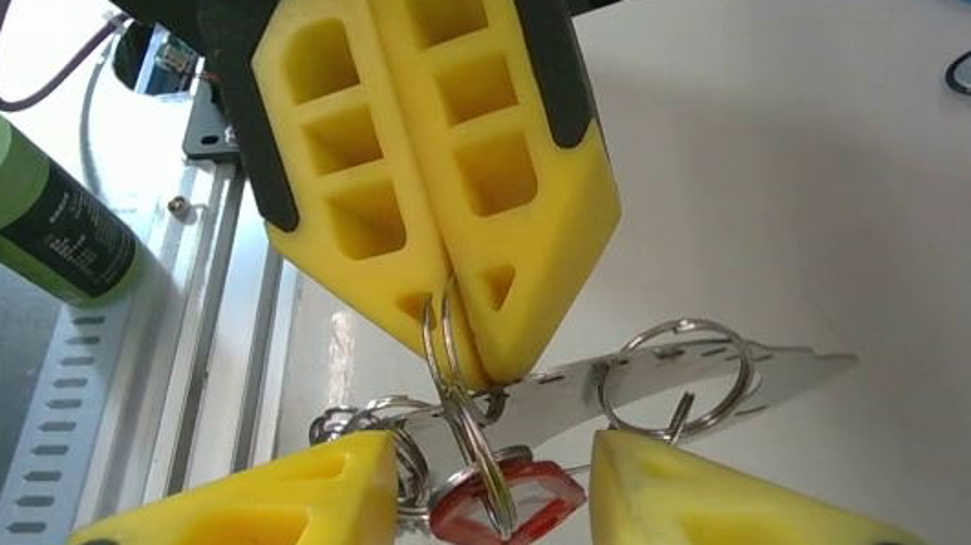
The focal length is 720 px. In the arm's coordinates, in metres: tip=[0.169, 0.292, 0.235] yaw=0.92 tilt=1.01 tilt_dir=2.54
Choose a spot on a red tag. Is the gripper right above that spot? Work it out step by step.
Red tag: pixel (505, 505)
Spot straight below the gripper: (497, 473)
Gap right in the picture: about 0.001 m
Gap up in the picture: about -0.003 m
Picture right, in the arm's axes = (cos(yaw), sin(yaw)) = (cos(0.92), sin(0.92)) = (0.606, 0.796)
Picture up, in the arm's axes = (-sin(yaw), cos(yaw)) = (-0.796, 0.606)
Move = gap right * picture right + gap up * picture up = 0.001 * (0.606, 0.796) + (-0.003) * (-0.796, 0.606) = (0.003, -0.001) m
Target = tip + move = (0.169, 0.292) + (0.003, -0.001) = (0.172, 0.291) m
Distance to move = sqrt(0.003^2 + (-0.001)^2) = 0.003 m
Lined up (within 0.02 m)? 0.003 < 0.02, so yes
